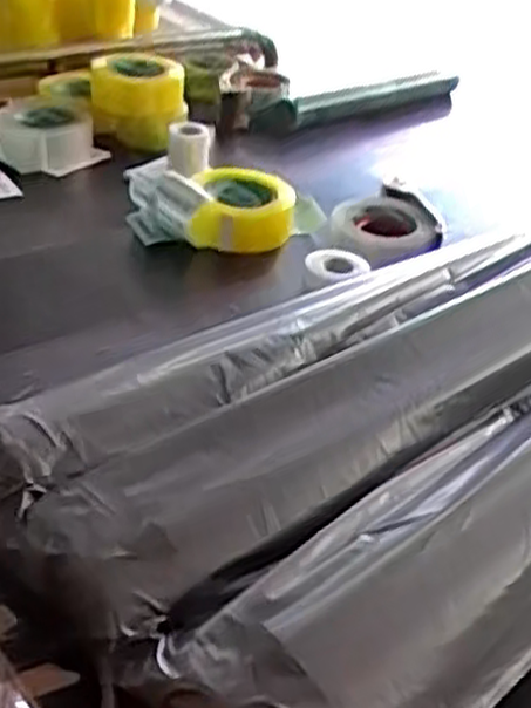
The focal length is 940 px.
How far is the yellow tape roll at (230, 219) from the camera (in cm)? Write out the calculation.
Edges: (187, 222), (293, 221)
True size ~ 12.5 cm
Size in pixels = sqrt((293 - 187)**2 + (222 - 221)**2) = 106 px
Distance = focal length * true size / size in pixels = 940 * 12.5 / 106 = 110.8 cm
